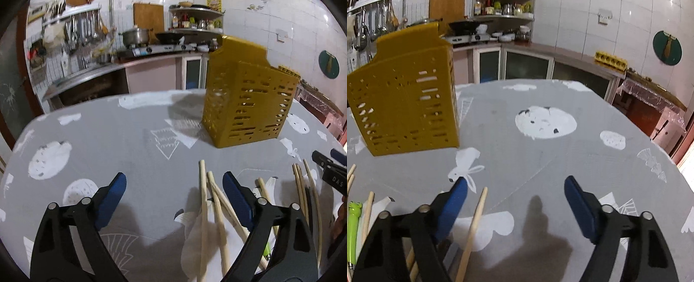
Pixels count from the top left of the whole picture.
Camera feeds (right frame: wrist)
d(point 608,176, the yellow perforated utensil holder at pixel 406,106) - 10.6 in.
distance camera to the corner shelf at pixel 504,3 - 51.5 in.
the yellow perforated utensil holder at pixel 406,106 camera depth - 5.5 in.
